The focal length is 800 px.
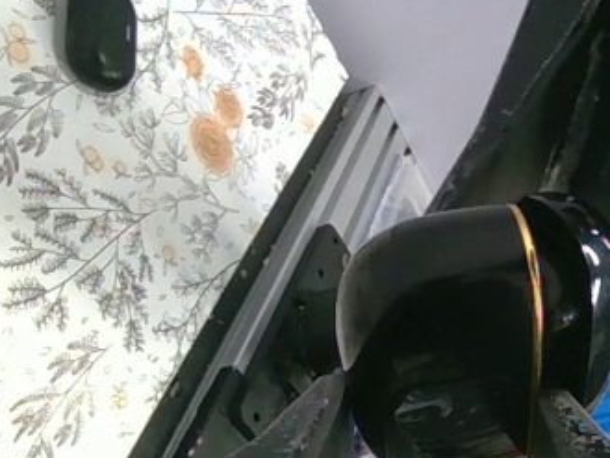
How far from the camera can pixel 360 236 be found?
681mm

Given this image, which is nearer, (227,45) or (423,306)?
(423,306)

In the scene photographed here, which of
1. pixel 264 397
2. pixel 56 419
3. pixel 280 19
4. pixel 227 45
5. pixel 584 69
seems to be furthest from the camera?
pixel 280 19

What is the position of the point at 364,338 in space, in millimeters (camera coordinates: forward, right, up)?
(122, 9, -17)

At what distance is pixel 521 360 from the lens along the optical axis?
0.391ft

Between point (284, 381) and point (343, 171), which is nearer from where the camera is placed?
point (284, 381)

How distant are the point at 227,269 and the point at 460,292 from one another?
418mm

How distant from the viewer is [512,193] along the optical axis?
0.20 metres

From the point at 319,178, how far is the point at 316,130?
1.74 inches

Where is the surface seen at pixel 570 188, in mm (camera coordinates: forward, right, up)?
(222, 76, 12)

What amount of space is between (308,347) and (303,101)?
22.5cm

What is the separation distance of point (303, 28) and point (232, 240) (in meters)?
0.24

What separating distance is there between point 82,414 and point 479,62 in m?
0.50

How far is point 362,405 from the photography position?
12.9 centimetres

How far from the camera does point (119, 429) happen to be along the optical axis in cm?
42.0

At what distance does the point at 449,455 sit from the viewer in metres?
0.13

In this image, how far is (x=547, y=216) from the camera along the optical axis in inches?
5.21

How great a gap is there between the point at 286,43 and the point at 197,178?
0.630ft

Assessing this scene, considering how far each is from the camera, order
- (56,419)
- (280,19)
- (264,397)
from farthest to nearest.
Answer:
(280,19) → (264,397) → (56,419)

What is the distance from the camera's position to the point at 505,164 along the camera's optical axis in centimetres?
18.6

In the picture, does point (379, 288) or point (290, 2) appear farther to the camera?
point (290, 2)

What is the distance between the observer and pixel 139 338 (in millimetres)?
449

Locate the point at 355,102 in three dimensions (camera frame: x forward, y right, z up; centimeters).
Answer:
(75.1, 4.9, 11.5)
